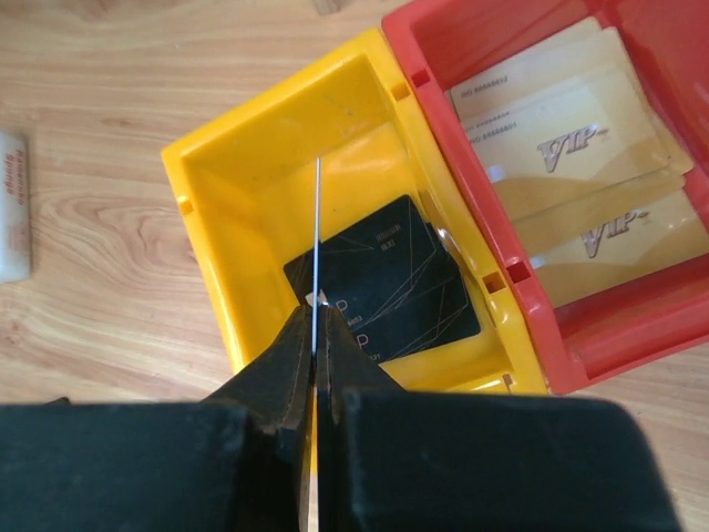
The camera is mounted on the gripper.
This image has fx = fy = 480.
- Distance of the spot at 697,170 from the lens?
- ~24 centimetres
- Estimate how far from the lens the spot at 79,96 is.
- ~34 centimetres
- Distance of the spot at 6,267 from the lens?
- ~31 centimetres
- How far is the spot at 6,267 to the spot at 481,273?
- ~32 centimetres
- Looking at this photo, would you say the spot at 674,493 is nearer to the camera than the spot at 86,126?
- Yes
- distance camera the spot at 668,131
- ~24 centimetres
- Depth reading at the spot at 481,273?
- ~19 centimetres
